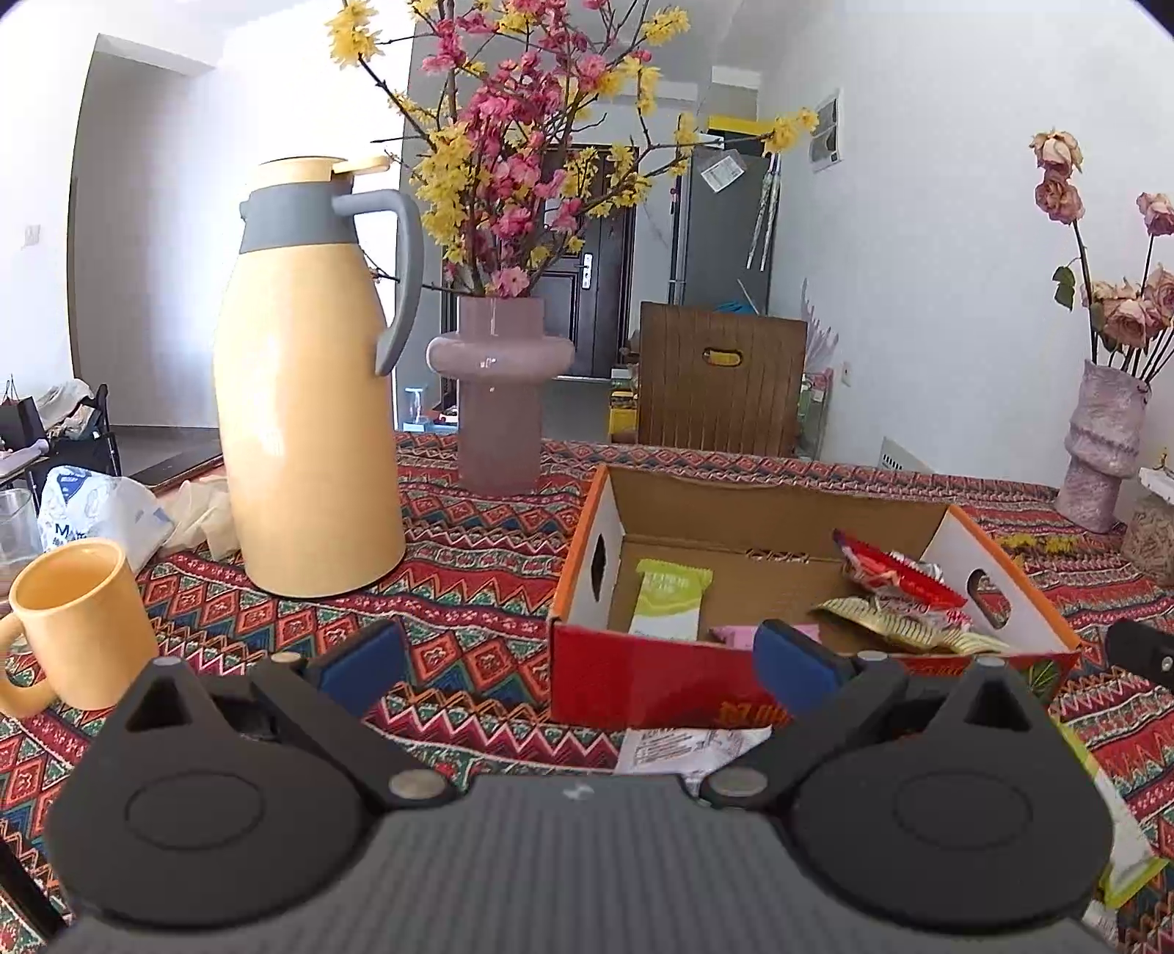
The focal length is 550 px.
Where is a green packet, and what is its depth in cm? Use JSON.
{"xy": [668, 599], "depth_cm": 36.3}
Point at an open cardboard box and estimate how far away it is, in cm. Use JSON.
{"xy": [734, 683], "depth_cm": 24.7}
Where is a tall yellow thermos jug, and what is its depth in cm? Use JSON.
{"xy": [309, 382], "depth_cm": 31.5}
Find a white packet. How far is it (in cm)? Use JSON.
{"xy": [690, 749], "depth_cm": 22.7}
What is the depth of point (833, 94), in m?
1.707
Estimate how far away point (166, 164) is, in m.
2.205
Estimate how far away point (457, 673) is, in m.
0.306
